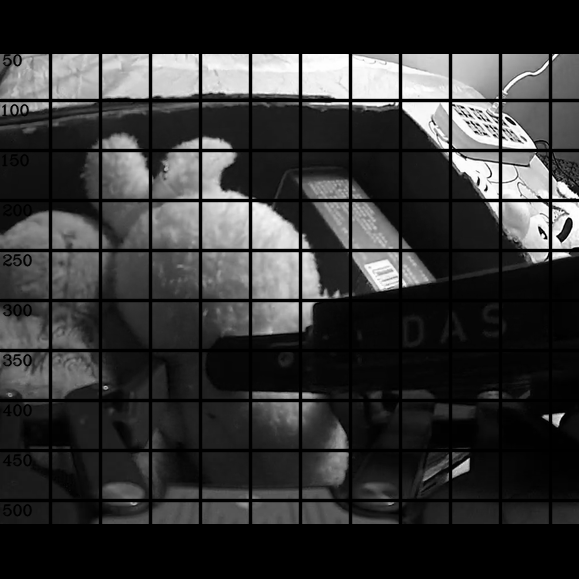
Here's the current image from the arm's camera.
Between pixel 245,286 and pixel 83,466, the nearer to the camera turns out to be pixel 83,466.
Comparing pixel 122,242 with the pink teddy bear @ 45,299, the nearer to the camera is the pink teddy bear @ 45,299.
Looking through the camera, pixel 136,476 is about 6.6 centimetres away.
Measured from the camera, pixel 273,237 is 14.9 centimetres away.
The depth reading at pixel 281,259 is 15.0 centimetres.
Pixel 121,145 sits 16.9 centimetres from the camera.
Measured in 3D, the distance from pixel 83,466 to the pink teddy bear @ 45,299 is 9.5 centimetres.
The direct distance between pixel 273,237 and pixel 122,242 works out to 6.2 centimetres.
